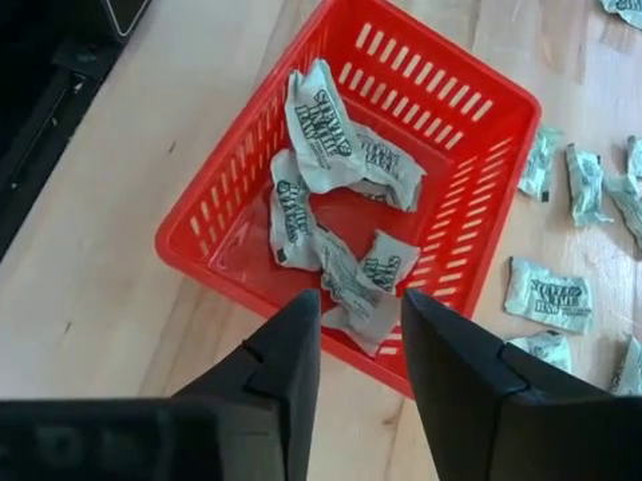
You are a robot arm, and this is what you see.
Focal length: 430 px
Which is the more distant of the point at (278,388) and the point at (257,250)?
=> The point at (257,250)
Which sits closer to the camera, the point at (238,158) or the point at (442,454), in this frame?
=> The point at (442,454)
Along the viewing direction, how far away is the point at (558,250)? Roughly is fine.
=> Around 25 cm
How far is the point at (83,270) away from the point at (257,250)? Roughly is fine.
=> Around 7 cm
